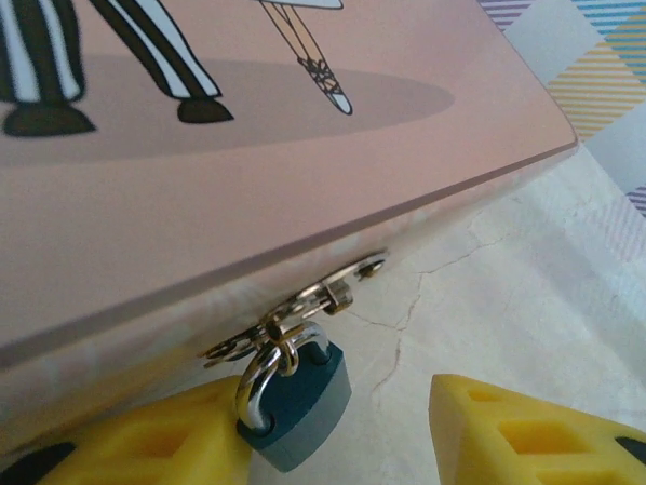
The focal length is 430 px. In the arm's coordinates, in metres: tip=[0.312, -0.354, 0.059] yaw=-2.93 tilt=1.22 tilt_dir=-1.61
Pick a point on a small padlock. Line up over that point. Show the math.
Small padlock: pixel (304, 403)
Going straight down, the gripper lands at: (343, 397)
Gap right in the image ≈ -0.014 m
Gap up in the image ≈ -0.005 m
Image right, in the arm's axes = (cos(yaw), sin(yaw)) = (cos(-2.93), sin(-2.93)) = (-0.978, -0.210)
Image up, in the arm's axes = (-sin(yaw), cos(yaw)) = (0.210, -0.978)
Move = gap right * image right + gap up * image up = -0.014 * (-0.978, -0.210) + (-0.005) * (0.210, -0.978) = (0.013, 0.008) m
Target = tip + move = (0.312, -0.354) + (0.013, 0.008) = (0.325, -0.346) m
Length of the move = sqrt(0.013^2 + 0.008^2) = 0.015 m
Lined up before the move (within 0.02 m)? 0.015 < 0.02, so yes
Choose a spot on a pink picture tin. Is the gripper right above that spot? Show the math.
Pink picture tin: pixel (271, 192)
Going straight down, the gripper lands at: (343, 397)
Gap right in the image ≈ -0.041 m
Gap up in the image ≈ 0.007 m
Image right, in the arm's axes = (cos(yaw), sin(yaw)) = (cos(-2.93), sin(-2.93)) = (-0.978, -0.210)
Image up, in the arm's axes = (-sin(yaw), cos(yaw)) = (0.210, -0.978)
Move = gap right * image right + gap up * image up = -0.041 * (-0.978, -0.210) + 0.007 * (0.210, -0.978) = (0.042, 0.002) m
Target = tip + move = (0.312, -0.354) + (0.042, 0.002) = (0.354, -0.352) m
Length of the move = sqrt(0.042^2 + 0.002^2) = 0.042 m
Lined up (within 0.02 m)? 0.042 >= 0.02, so no
